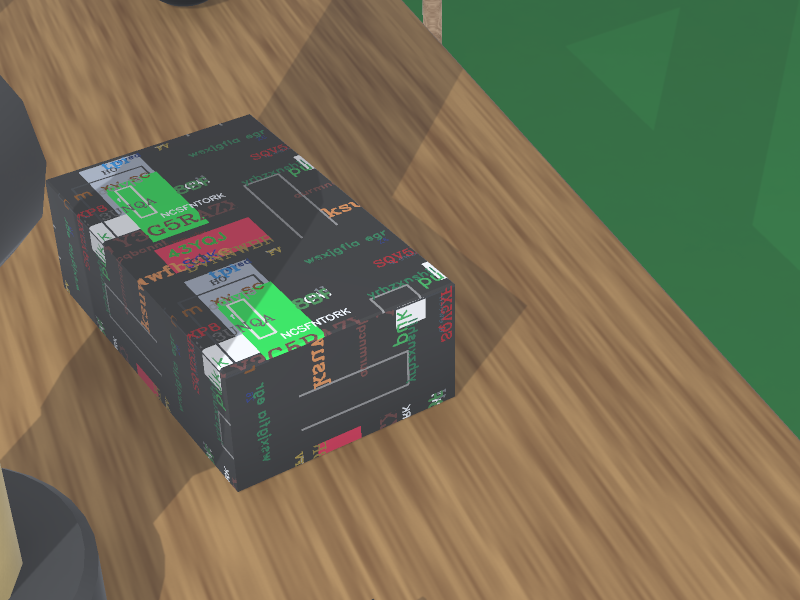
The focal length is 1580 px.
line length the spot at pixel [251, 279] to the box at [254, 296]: 1.1 cm
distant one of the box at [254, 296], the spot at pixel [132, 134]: the spot at pixel [132, 134]
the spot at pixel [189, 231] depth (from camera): 63.2 cm
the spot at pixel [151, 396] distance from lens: 63.7 cm
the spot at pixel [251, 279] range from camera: 60.4 cm
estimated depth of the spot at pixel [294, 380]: 57.7 cm
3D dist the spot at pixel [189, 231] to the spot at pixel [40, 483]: 13.2 cm
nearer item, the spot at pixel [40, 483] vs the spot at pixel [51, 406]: the spot at pixel [40, 483]
